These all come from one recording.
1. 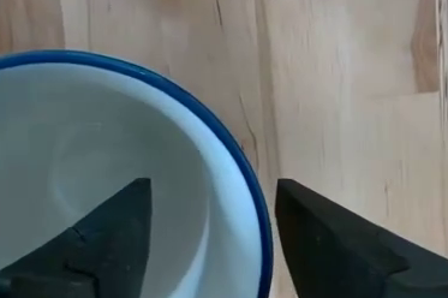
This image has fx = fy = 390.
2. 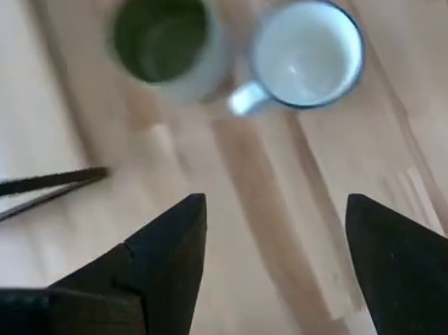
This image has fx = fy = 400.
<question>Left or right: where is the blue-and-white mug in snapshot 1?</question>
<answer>left</answer>
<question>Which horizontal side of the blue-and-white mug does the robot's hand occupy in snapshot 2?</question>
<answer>left</answer>
